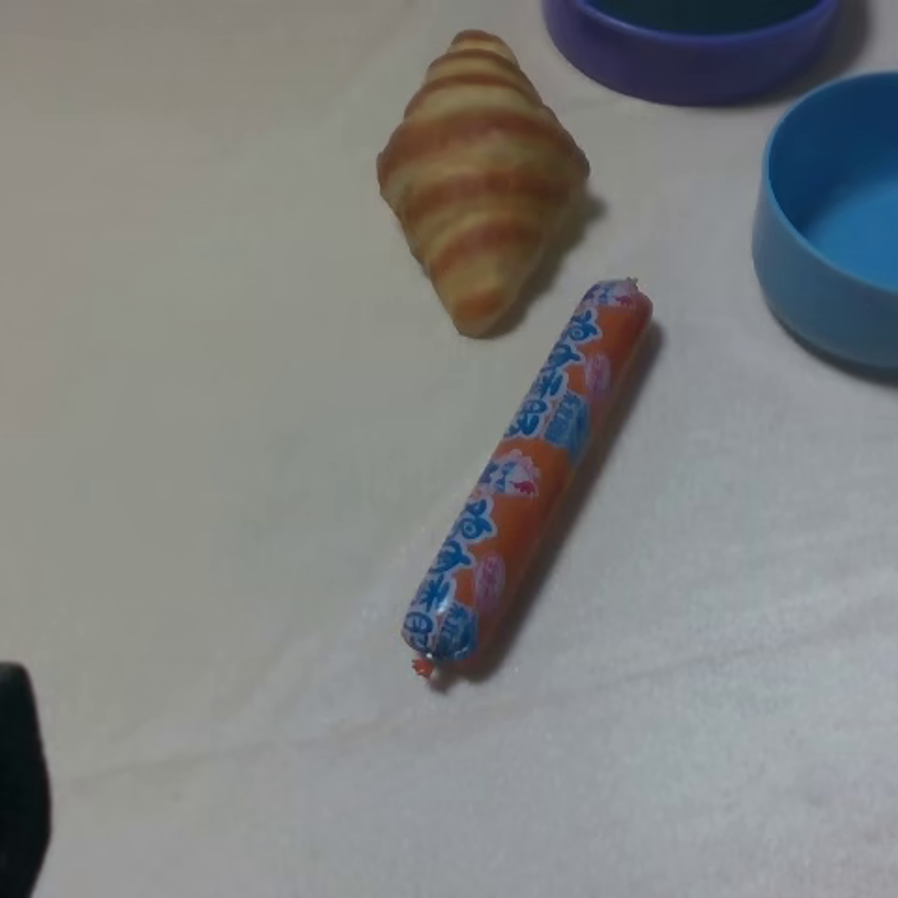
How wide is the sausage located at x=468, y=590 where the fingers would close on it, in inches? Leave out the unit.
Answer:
1.1
